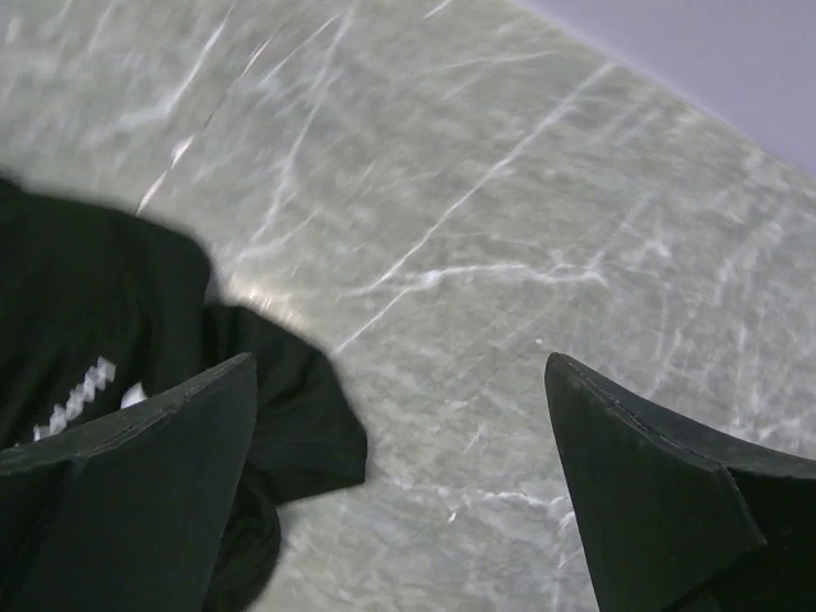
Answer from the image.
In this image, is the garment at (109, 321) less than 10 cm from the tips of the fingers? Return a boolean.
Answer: false
